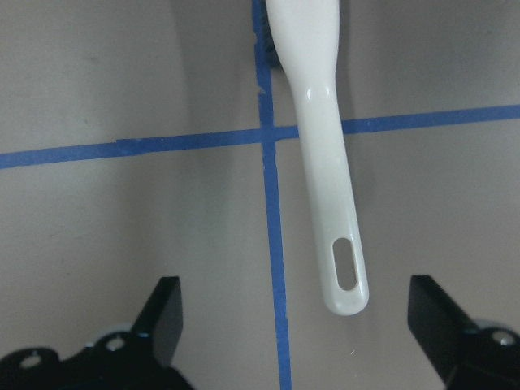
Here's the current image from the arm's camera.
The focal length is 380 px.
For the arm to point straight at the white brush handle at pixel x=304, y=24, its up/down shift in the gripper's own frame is 0.11 m up.
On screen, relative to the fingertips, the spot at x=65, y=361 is lower.
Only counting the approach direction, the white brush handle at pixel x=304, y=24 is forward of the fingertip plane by 0.06 m.
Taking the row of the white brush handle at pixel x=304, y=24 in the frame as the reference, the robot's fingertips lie below it.
